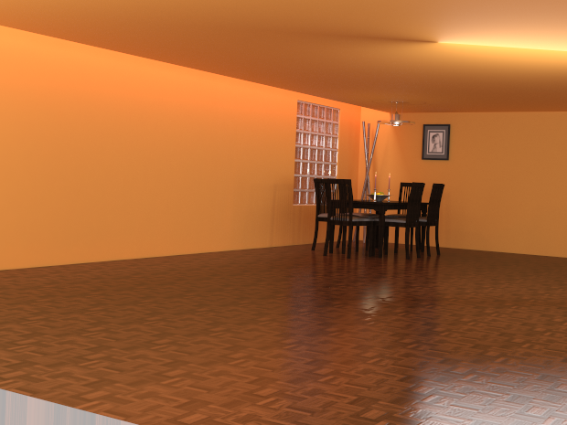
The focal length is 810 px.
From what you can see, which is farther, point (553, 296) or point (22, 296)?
point (553, 296)

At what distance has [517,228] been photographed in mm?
9834

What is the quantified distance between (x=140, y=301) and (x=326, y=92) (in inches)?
172

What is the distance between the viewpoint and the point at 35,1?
457cm

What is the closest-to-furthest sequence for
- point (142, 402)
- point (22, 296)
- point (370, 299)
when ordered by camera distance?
point (142, 402) < point (22, 296) < point (370, 299)

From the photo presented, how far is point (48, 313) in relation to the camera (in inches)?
170

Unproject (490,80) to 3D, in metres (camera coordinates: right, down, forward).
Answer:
(1.82, -1.16, 7.12)

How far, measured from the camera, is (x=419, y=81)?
739 centimetres

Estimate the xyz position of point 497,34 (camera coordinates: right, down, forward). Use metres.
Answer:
(1.32, -1.10, 4.97)

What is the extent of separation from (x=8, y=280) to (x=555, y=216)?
6.53 meters

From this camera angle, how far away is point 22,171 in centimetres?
615

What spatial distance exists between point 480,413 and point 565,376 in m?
0.79

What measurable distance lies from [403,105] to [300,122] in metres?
1.25

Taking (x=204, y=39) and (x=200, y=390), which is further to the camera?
(x=204, y=39)

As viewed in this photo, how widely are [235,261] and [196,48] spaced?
7.11 ft

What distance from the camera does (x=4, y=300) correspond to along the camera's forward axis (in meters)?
4.67

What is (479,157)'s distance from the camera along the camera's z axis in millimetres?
10070

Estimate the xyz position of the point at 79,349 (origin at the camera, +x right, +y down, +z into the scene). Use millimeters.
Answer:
(-868, 582, 3461)

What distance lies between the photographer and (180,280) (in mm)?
5917

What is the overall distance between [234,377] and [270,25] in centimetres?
259

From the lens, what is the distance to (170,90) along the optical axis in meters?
7.55

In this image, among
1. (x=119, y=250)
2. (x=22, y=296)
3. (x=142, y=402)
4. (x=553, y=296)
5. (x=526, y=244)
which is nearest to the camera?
(x=142, y=402)

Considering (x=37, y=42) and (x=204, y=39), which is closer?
(x=204, y=39)
